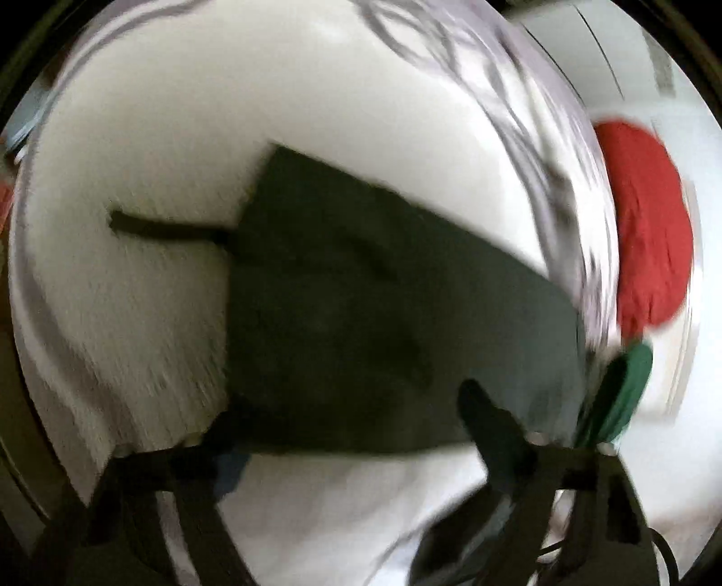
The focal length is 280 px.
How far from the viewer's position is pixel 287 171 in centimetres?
13.1

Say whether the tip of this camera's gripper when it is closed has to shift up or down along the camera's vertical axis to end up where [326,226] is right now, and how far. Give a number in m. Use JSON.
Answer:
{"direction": "up", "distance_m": 0.078}

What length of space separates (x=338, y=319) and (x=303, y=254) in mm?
38

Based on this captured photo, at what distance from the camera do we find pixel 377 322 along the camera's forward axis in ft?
0.495

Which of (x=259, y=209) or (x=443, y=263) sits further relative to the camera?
(x=443, y=263)

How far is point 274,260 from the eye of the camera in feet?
0.408

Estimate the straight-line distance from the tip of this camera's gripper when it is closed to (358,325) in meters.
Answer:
0.030

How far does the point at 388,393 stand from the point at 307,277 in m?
0.079

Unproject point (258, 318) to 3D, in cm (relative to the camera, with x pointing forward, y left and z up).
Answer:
(12.0, 5.0, -0.4)

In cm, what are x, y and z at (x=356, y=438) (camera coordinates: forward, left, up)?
(14.4, 0.6, -7.4)

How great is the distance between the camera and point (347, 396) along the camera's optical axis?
140 millimetres

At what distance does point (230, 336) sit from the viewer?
113mm

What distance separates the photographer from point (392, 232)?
0.158 meters

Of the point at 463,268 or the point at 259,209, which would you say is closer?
the point at 259,209

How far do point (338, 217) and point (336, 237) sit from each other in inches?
0.48

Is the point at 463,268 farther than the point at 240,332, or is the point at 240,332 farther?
the point at 463,268

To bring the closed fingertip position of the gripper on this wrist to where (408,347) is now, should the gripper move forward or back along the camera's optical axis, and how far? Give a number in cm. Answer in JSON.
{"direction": "forward", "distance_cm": 3.0}

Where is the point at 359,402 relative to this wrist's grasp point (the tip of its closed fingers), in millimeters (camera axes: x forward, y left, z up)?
(13, 4, -16)

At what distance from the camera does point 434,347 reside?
170 millimetres

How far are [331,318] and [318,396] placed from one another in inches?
1.59

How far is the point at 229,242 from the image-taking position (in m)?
0.115

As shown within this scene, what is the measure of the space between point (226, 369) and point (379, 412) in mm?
87

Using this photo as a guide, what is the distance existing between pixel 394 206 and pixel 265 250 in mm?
87

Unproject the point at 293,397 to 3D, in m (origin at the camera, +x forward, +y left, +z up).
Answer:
(0.126, 0.036, -0.043)

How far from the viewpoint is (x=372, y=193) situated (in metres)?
0.157
